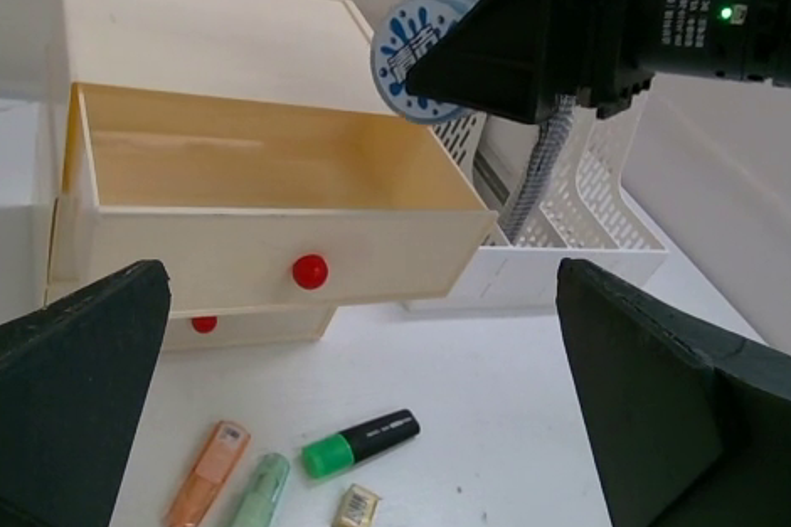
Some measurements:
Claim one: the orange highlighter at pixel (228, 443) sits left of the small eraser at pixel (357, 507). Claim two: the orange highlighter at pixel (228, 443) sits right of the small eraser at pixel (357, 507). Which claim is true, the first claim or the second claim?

The first claim.

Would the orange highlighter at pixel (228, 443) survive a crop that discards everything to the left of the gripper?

No.

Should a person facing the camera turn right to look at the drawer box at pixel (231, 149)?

Yes.

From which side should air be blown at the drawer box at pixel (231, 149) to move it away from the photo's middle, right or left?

Right.

